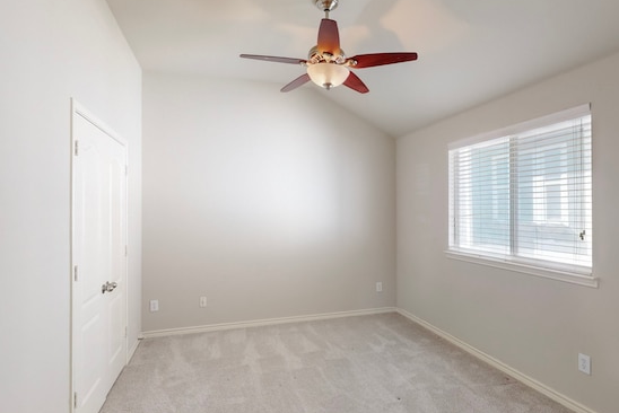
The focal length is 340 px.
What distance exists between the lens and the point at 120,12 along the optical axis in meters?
2.60

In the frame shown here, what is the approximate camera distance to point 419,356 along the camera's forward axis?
3.32 metres

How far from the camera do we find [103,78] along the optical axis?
96.0 inches

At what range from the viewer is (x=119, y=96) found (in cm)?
287

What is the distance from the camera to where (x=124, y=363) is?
3.08 m

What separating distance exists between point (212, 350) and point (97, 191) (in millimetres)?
1947

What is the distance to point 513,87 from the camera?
2812 mm

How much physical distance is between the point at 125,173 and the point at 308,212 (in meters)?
2.12

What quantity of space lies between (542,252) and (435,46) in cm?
186

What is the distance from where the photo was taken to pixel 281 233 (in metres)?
4.22

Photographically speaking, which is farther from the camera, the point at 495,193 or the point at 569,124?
the point at 495,193

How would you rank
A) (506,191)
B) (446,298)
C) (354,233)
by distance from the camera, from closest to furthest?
(506,191), (446,298), (354,233)

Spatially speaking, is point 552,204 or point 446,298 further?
point 446,298

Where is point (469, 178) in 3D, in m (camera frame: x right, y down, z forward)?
(1.66, -0.29, 3.54)

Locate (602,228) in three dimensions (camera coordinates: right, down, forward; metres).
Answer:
(1.94, 0.14, 2.26)

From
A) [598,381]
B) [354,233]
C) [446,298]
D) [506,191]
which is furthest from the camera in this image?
[354,233]

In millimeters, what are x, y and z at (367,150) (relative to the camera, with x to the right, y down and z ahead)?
(787, -760, 4579)

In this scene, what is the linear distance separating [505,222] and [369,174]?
6.10 ft

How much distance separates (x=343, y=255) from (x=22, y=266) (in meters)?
3.50

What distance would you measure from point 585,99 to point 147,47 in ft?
12.0

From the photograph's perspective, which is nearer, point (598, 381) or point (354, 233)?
point (598, 381)

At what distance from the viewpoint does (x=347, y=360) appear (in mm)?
3235

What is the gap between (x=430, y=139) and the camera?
156 inches
